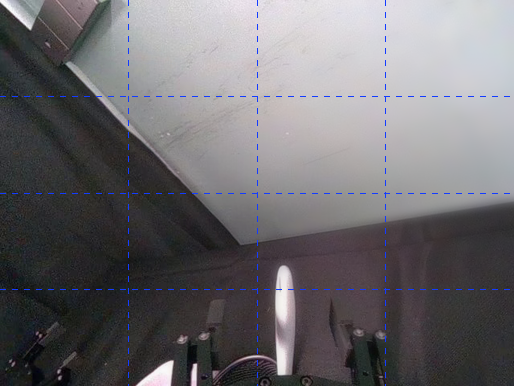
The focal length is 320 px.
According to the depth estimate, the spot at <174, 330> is 0.496 m from the camera.
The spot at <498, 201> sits 0.656 m from the camera.
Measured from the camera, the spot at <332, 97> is 0.632 m away.
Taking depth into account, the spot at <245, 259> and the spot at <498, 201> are 0.550 m apart.
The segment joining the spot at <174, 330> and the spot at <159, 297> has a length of 0.126 m.
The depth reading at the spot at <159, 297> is 0.606 m.
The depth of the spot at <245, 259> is 0.519 m.
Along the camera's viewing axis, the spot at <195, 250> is 1.044 m out.
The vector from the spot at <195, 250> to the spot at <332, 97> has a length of 0.663 m.
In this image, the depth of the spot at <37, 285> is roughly 0.816 m.
